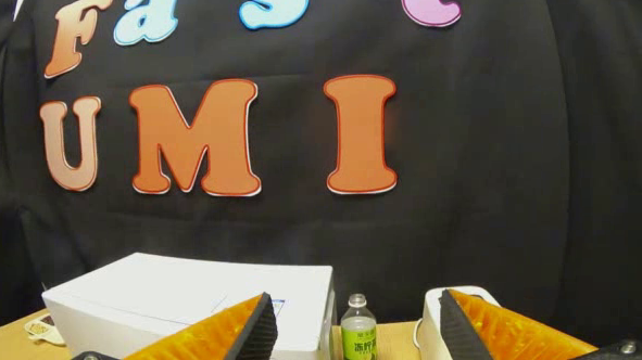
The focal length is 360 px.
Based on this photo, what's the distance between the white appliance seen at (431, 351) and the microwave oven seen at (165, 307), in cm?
42.7 centimeters
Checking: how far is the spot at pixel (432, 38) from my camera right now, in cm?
76.5 centimeters
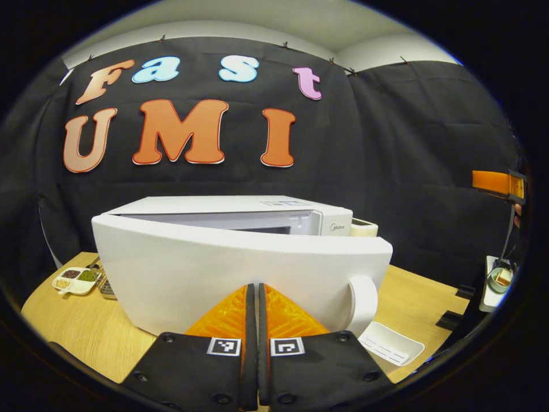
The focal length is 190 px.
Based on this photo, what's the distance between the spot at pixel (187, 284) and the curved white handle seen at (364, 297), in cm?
16.9 centimeters
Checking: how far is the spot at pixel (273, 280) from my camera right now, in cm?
15.2 centimeters
